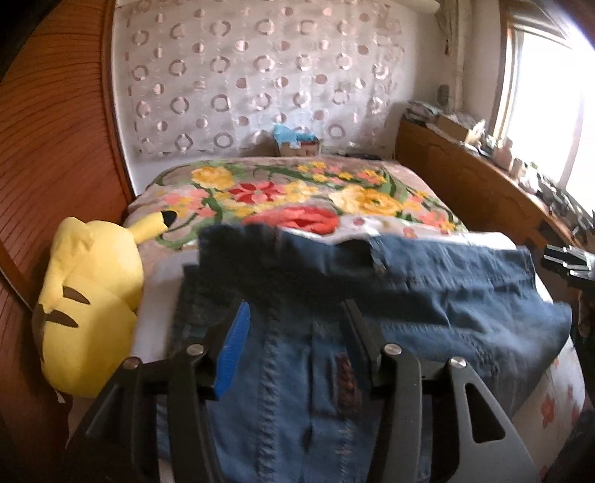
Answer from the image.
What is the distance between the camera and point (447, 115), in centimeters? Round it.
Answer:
It's about 131 cm away.
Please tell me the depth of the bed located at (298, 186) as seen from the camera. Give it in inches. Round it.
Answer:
Around 39 in.
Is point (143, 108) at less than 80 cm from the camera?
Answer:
nope
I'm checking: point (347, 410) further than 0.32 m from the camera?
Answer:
nope
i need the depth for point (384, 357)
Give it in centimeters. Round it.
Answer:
Point (384, 357) sits about 7 cm away.
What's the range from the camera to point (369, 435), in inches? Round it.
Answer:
I'd say 5 in.
